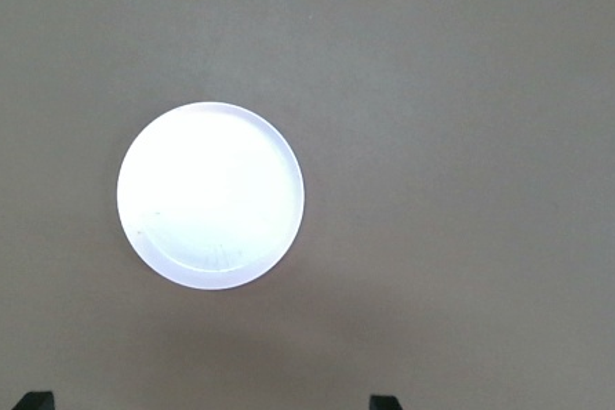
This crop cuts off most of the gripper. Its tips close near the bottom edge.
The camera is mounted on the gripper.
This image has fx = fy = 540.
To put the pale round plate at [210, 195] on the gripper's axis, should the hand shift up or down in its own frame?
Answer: Up.
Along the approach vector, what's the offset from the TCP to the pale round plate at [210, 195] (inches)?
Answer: About 15.2 in.
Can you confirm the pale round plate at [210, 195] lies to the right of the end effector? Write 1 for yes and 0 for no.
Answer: 0
